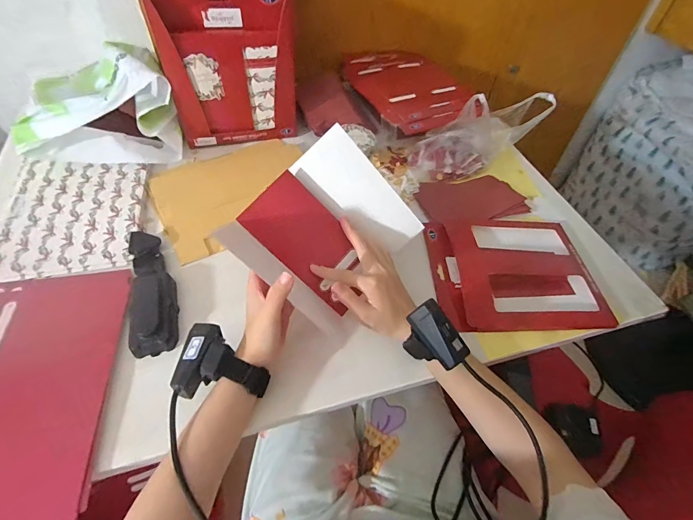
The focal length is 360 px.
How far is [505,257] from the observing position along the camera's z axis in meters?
0.547

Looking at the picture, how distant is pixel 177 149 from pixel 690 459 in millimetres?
910

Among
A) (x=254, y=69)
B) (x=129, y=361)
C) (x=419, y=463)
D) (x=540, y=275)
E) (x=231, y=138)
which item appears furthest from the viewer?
(x=231, y=138)

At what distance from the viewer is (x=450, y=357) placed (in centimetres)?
35.8

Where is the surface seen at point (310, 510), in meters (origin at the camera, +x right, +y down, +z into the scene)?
(-0.043, 0.309, 0.439)

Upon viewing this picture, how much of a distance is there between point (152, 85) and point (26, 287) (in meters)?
0.376

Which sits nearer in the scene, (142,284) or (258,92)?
(142,284)

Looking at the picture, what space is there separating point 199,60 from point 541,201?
0.612 metres

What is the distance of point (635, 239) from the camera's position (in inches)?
47.83

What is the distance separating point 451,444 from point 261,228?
38.4 cm

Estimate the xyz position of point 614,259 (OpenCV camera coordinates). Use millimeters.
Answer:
(430, 0, 553)

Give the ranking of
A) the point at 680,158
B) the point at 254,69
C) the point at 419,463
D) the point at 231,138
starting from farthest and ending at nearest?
1. the point at 680,158
2. the point at 231,138
3. the point at 254,69
4. the point at 419,463

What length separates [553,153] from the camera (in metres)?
1.400

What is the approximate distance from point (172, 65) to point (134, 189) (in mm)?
198

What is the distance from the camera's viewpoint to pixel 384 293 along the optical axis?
0.407m

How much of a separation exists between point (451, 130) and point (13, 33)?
83.5cm

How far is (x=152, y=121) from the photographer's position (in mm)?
611

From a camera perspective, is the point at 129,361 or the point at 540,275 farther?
the point at 540,275

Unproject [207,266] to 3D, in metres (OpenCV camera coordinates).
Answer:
(-0.193, 0.010, 0.510)

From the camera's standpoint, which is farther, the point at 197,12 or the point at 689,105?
the point at 689,105

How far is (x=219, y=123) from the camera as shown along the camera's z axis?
2.133 ft

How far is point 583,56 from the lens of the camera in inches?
45.58

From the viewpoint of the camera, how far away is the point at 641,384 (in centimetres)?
109.7
